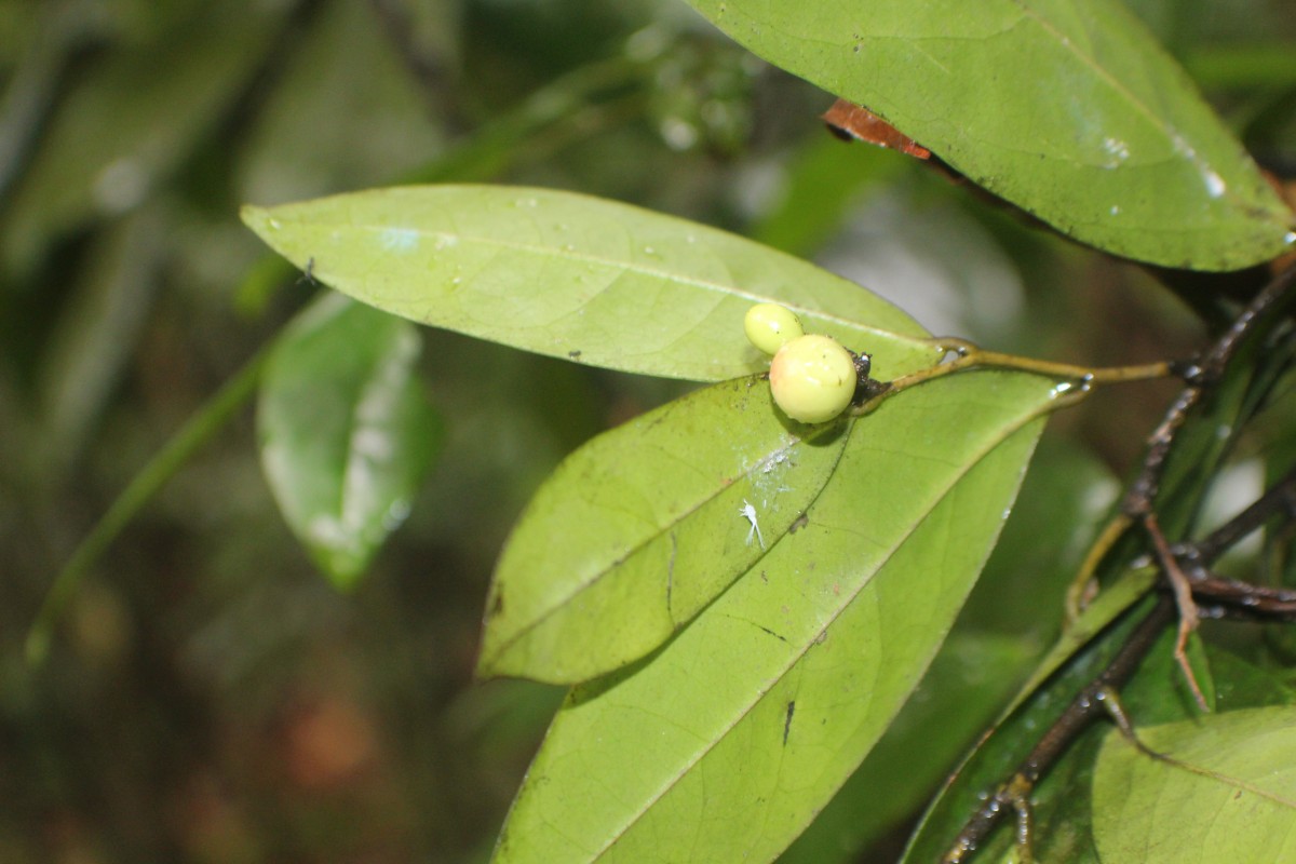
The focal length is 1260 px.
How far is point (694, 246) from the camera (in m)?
0.145
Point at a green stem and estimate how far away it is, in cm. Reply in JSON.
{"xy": [143, 495], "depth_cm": 20.1}
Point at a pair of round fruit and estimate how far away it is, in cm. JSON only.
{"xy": [802, 365], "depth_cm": 12.5}
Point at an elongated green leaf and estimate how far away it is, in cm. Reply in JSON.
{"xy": [579, 279], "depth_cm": 14.0}
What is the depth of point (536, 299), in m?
0.138
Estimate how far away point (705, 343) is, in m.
0.137
